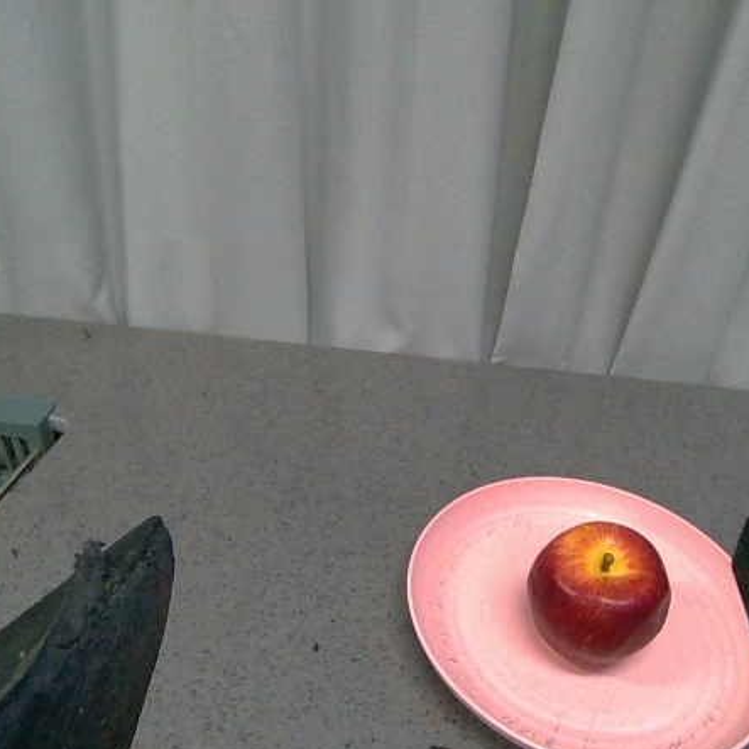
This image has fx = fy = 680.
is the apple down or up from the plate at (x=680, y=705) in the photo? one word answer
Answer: Up.
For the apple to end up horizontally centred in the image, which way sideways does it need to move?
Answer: Left.
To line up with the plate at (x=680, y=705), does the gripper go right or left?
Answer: Right.
